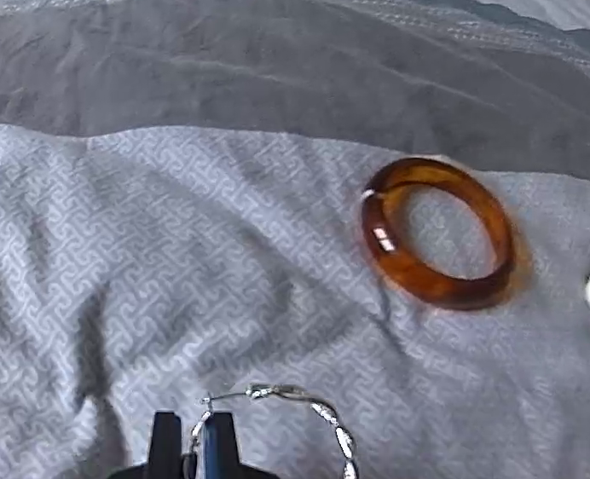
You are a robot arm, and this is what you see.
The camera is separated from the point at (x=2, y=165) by 0.20 m.
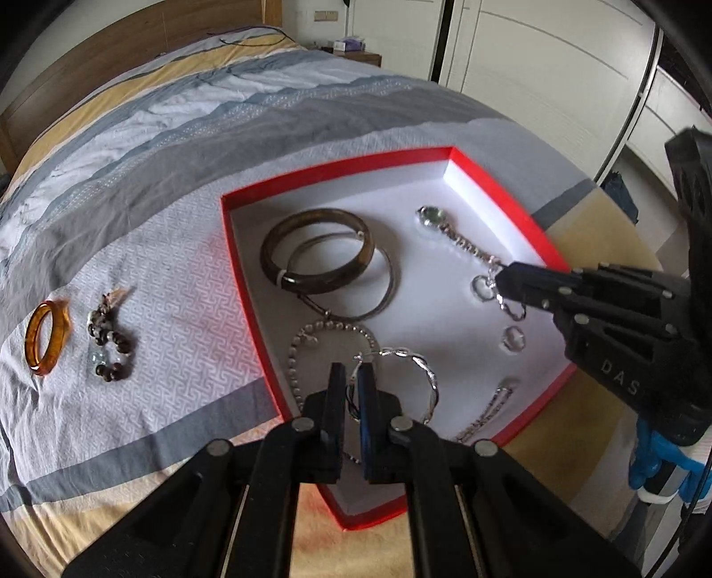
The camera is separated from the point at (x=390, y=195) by 0.22 m.
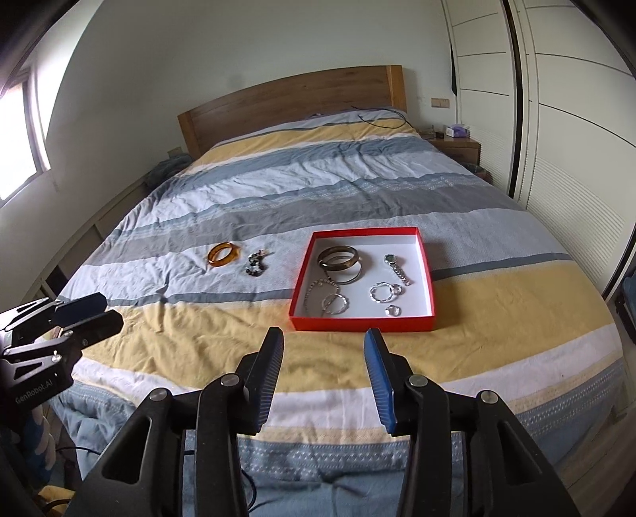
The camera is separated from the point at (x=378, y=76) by 1.37 m.
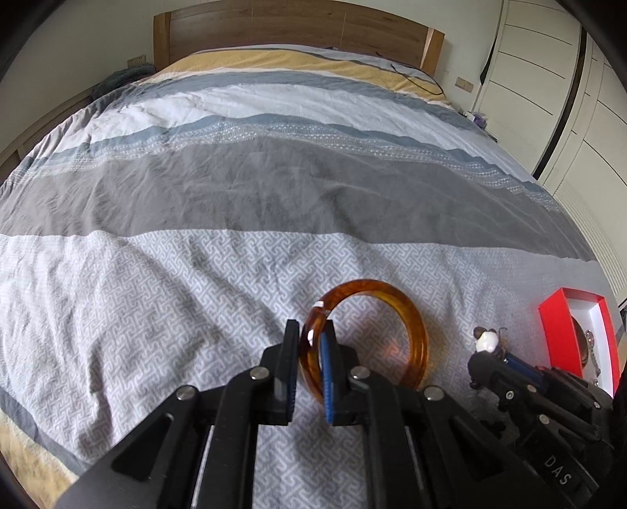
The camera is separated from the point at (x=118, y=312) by 0.12 m.
